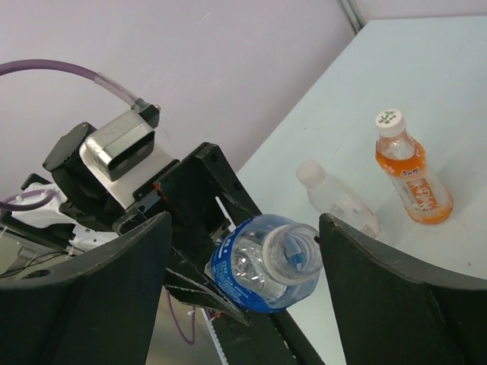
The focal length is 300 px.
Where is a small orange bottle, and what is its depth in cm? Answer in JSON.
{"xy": [399, 155], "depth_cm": 34.7}
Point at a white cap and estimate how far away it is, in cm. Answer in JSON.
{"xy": [389, 122], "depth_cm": 32.9}
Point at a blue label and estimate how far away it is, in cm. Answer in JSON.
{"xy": [244, 296], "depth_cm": 18.1}
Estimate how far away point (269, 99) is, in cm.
87.5
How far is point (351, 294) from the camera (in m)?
0.103
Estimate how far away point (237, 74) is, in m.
0.801
